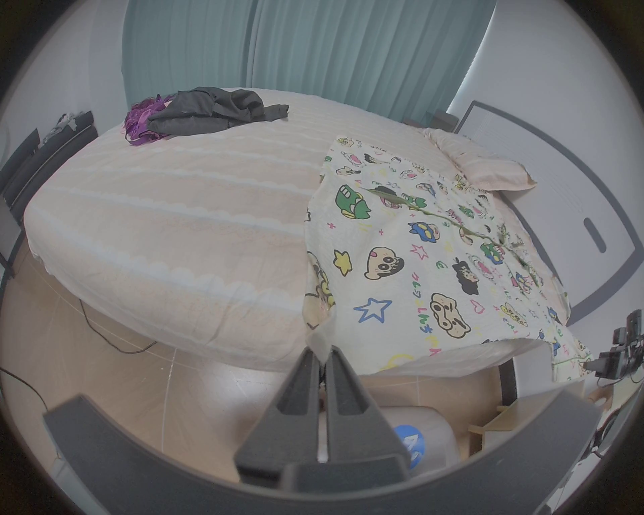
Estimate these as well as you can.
[request] From where the camera stands, is the spot at <246, 193> or the spot at <275, 289> closer?
[reply] the spot at <275, 289>
[request] How far does the camera sit from the spot at <268, 317>?
[reply] 13.7 cm
[request] For the log: distance between the spot at <399, 273> and the spot at <268, 317>?
[reply] 12.4 cm
